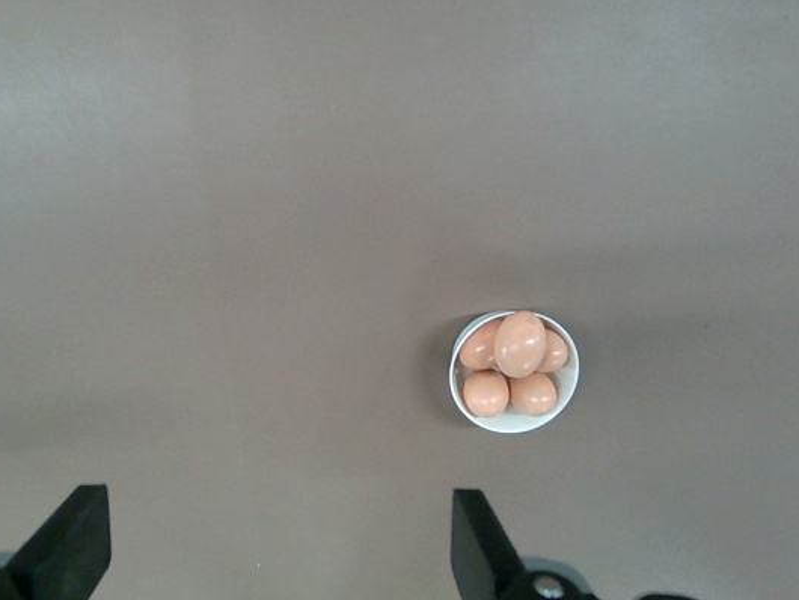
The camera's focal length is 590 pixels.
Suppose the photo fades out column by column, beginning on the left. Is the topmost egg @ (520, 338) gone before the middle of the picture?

no

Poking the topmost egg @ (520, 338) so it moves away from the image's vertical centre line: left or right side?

left

